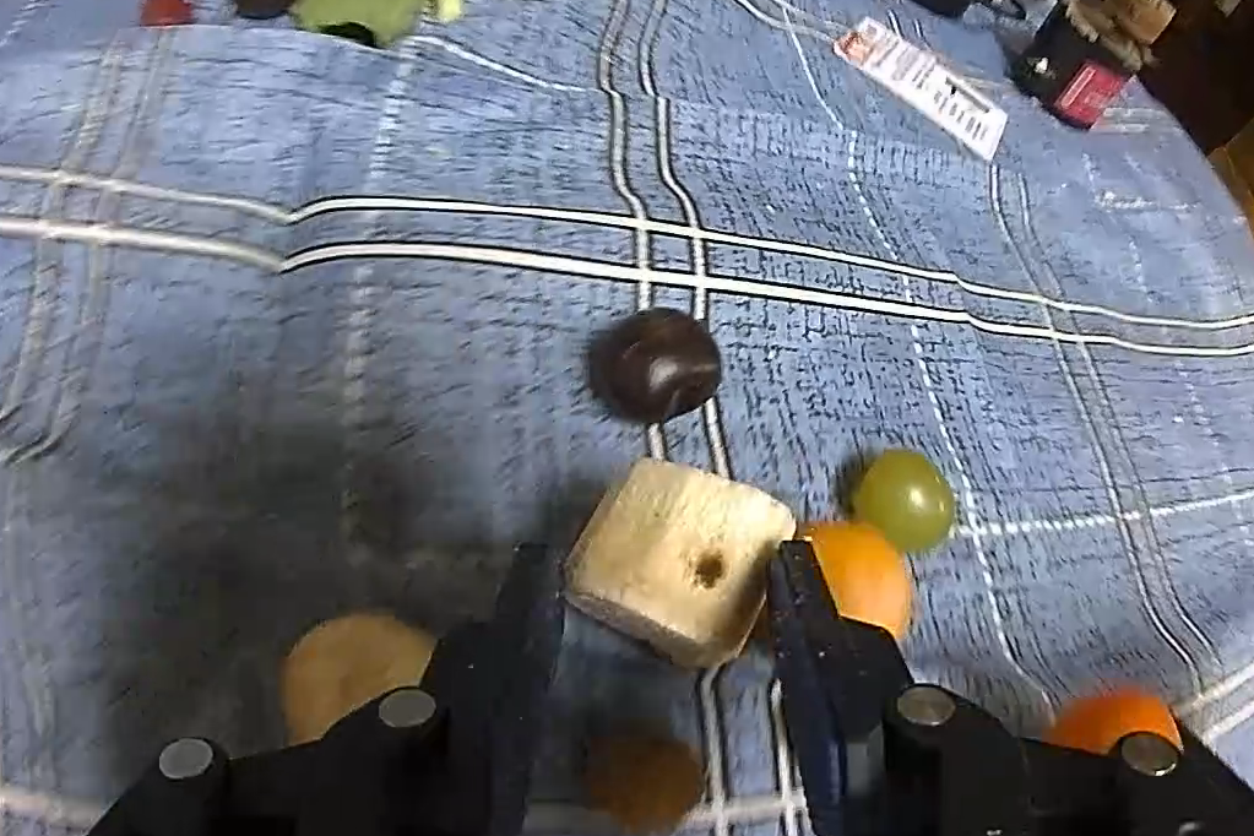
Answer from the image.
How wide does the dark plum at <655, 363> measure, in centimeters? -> 3.0 cm.
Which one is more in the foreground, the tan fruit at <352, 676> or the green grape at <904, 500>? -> The tan fruit.
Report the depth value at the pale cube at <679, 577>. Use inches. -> 4.4 in.
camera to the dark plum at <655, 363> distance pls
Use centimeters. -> 16.3 cm.
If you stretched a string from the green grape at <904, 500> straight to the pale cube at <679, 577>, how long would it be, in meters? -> 0.073 m.
